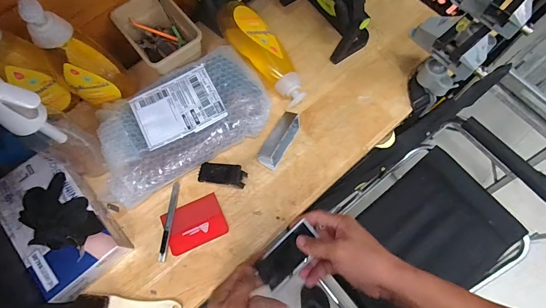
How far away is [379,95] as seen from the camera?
64.4 centimetres

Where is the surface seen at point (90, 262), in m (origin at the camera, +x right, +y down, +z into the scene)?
(-0.275, 0.163, 0.491)

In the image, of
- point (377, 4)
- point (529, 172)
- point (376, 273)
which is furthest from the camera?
point (529, 172)

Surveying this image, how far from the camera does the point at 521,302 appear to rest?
139.7 centimetres

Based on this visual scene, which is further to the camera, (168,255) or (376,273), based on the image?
(168,255)

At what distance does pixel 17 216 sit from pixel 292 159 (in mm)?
455

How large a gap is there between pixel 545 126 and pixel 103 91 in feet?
4.042

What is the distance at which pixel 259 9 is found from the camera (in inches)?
28.46

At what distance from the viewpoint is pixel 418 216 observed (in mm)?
1064

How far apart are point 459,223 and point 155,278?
0.886m

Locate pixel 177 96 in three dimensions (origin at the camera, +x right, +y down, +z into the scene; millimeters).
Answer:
(-173, -104, 589)

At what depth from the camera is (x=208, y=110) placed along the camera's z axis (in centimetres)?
57.3

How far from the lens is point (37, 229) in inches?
19.95

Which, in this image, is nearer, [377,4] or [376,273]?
[376,273]

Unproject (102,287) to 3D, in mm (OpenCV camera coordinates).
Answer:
(-271, 212, 521)

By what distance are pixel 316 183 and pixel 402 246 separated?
0.667 meters

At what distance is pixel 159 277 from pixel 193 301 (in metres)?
0.068

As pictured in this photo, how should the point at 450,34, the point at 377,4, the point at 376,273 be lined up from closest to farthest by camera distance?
1. the point at 376,273
2. the point at 450,34
3. the point at 377,4

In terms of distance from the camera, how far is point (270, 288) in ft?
1.395

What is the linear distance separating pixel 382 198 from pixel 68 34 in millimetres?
974

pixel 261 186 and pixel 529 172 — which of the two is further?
pixel 529 172

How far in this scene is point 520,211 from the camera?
1263 millimetres

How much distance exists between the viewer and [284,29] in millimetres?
695
